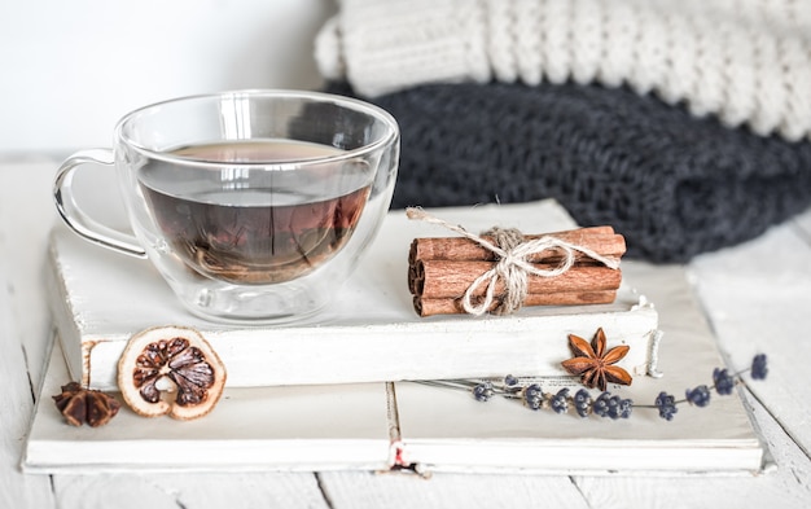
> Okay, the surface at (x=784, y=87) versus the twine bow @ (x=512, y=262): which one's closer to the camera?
The twine bow @ (x=512, y=262)
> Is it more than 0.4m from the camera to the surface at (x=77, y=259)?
Yes
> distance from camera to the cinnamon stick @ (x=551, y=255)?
57.1cm
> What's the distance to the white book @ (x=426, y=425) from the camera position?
52.9cm
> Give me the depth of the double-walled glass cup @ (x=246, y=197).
53.7cm
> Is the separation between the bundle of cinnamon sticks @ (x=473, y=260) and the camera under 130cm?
Yes
